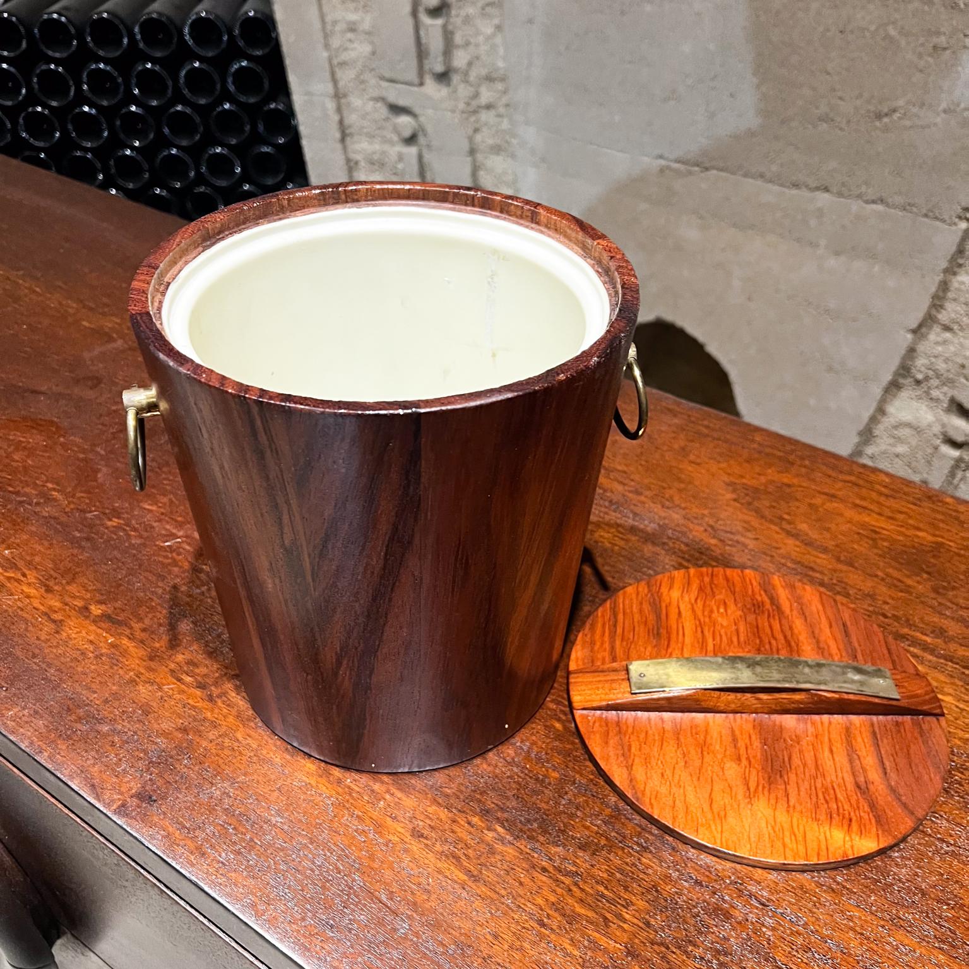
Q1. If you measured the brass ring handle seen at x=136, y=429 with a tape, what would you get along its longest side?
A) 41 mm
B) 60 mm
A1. A)

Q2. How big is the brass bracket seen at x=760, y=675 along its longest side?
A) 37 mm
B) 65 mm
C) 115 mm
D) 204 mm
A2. C)

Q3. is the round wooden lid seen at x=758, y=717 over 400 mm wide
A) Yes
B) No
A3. B)

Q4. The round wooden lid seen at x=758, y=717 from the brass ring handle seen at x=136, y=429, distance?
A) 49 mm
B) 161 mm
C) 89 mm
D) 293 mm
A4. D)

